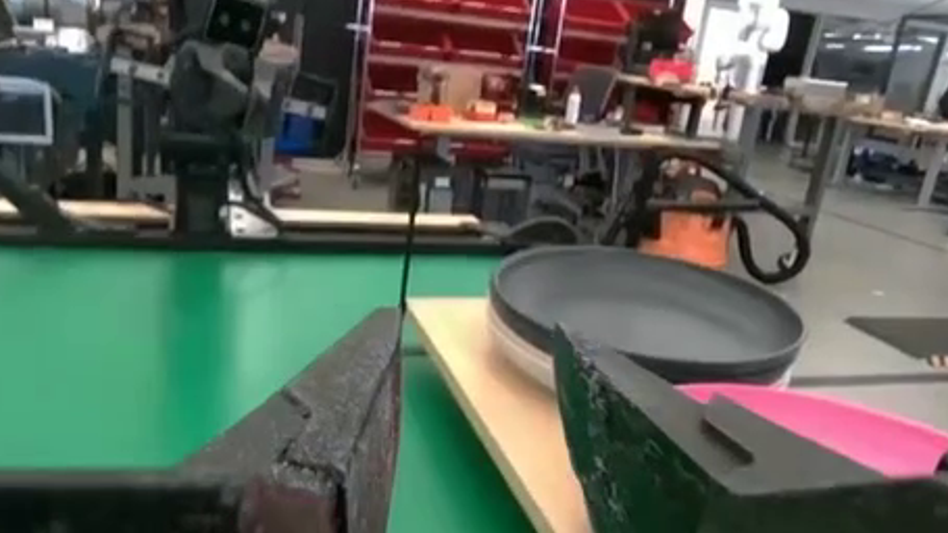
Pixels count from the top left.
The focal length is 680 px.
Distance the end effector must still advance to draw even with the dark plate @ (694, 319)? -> That'd be 31.0 centimeters.
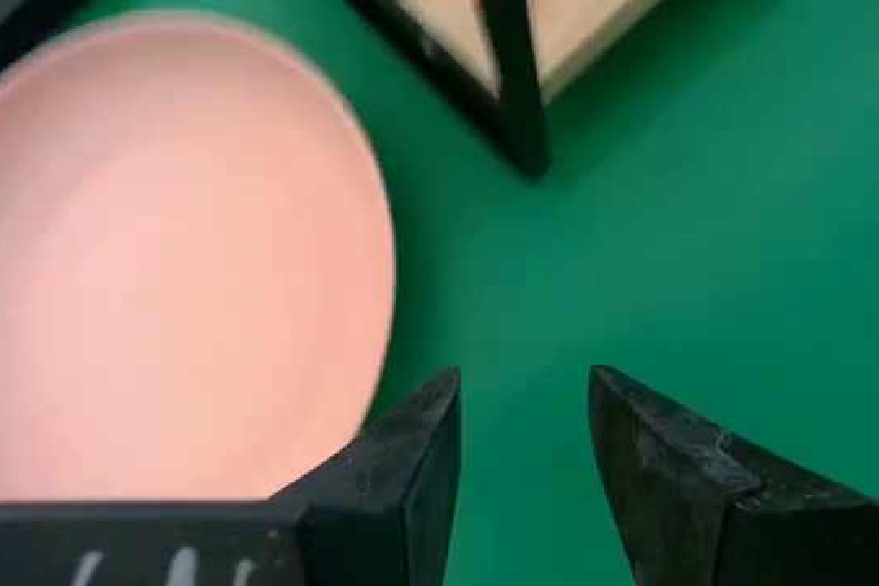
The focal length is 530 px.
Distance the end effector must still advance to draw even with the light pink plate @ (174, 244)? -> That'd be 10.5 centimeters.
